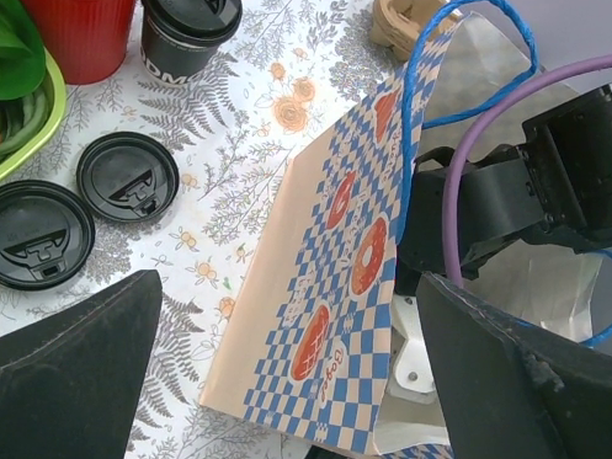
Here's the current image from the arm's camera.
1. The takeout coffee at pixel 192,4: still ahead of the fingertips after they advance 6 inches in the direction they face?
yes
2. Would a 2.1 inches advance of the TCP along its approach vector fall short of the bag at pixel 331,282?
yes
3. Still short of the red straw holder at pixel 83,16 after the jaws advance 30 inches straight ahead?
no
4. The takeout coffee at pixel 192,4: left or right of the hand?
The side of the gripper that the takeout coffee at pixel 192,4 is on is the left.
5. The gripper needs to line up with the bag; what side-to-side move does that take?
To line the gripper up with the bag, it needs to move 1.0 inches right.
